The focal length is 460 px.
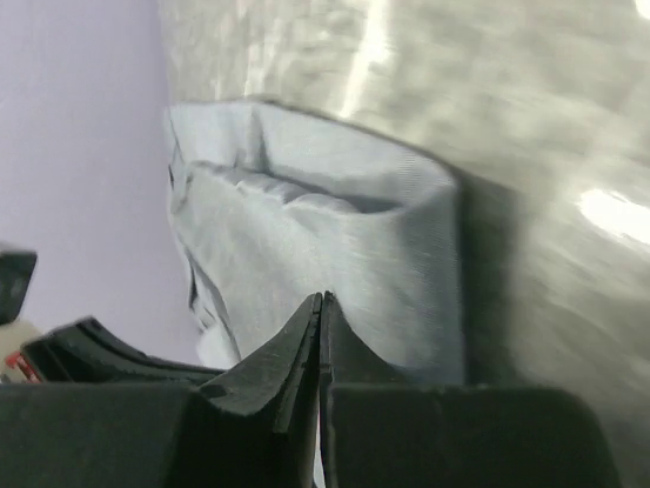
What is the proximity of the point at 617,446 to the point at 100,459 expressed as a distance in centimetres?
7.4

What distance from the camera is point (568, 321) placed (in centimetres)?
7.4

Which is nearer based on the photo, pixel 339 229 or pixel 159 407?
pixel 159 407

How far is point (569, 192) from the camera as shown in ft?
0.23

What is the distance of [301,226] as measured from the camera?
6.00 inches

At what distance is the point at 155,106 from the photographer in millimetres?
548

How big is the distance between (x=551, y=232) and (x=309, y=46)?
106mm

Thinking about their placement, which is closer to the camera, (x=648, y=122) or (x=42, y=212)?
(x=648, y=122)

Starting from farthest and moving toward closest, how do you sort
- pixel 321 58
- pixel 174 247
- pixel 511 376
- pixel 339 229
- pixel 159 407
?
pixel 174 247 > pixel 321 58 > pixel 339 229 > pixel 511 376 > pixel 159 407

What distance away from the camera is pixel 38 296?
0.59 m

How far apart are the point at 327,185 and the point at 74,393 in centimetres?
12.2

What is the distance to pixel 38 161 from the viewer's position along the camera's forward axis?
52.8cm

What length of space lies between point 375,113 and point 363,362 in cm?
6.4

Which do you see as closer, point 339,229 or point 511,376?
point 511,376

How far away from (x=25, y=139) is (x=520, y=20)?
57.6 centimetres

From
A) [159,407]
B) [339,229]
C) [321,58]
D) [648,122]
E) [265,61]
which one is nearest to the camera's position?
[159,407]

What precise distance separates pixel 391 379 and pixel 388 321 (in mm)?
30

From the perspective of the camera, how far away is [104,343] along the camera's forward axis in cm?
25.9

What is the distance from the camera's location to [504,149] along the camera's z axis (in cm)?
8.0

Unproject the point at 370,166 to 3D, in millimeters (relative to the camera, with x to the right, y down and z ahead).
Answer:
(12, -21, 123)

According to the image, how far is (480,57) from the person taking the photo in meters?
0.08

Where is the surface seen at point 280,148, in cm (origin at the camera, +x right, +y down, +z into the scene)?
(-1.8, -3.7, 18.3)

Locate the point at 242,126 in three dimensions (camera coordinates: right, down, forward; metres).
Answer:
(-0.039, -0.055, 0.219)
